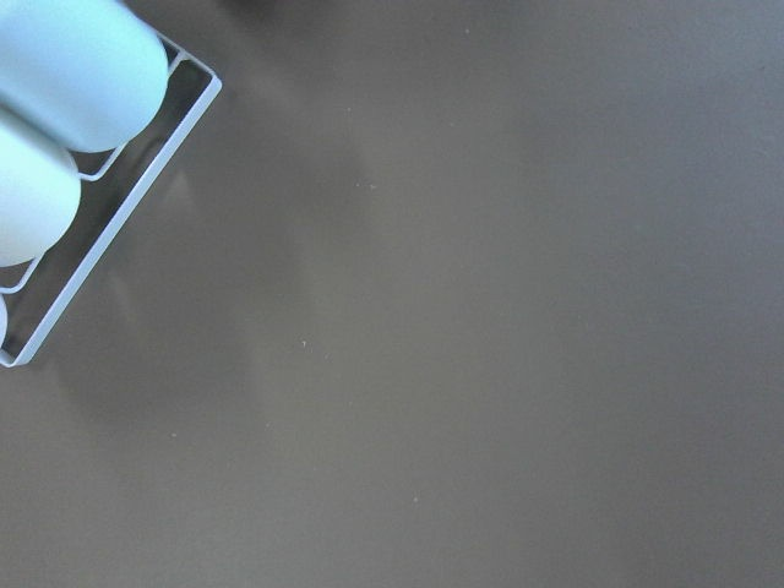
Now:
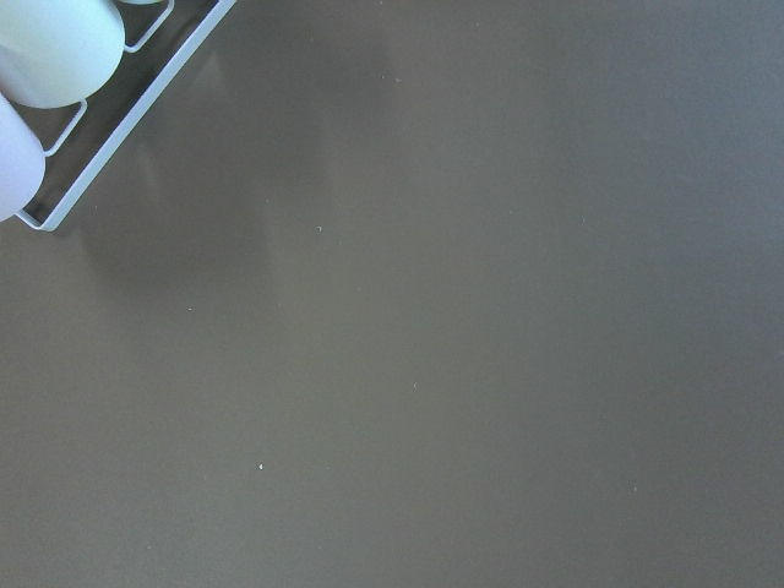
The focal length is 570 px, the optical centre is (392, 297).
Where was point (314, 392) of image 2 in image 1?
[308, 514]
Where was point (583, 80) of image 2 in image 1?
[565, 171]
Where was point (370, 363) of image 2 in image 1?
[365, 479]
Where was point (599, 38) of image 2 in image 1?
[578, 127]
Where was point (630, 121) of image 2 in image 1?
[616, 210]
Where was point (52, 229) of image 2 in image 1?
[24, 364]
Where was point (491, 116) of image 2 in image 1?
[472, 215]
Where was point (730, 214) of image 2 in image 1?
[728, 298]
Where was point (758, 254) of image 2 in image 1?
[760, 337]
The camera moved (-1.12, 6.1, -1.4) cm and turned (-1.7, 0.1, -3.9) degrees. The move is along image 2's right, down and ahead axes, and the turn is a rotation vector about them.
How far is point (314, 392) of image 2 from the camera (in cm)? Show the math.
Match in image 1: (308, 514)
Lens distortion: small
With the camera's turn undone = (308, 514) rotated by (1.7, -0.1, 3.9) degrees = (294, 489)
Shift in y = 489 - 392 = 97 px
Pixels from centre = 489 - 297 = 192 px
Depth = (focal length · move down - pixels from centre · move ahead) / shift = (570 · 6.1 - 192 · (-1.4)) / 97 = (3477 - (-268.8)) / 97 = 3745.8 / 97 = 38.6 cm
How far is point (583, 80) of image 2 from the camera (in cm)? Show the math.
Match in image 1: (565, 171)
Lens distortion: small
With the camera's turn undone = (565, 171) rotated by (1.7, -0.1, 3.9) degrees = (574, 165)
Shift in y = 165 - 80 = 85 px
Pixels from centre = 165 - 297 = -132 px
Depth = (focal length · move down - pixels from centre · move ahead) / shift = (570 · 6.1 - (-132) · (-1.4)) / 85 = (3477 - 184.8) / 85 = 3292.2 / 85 = 38.7 cm
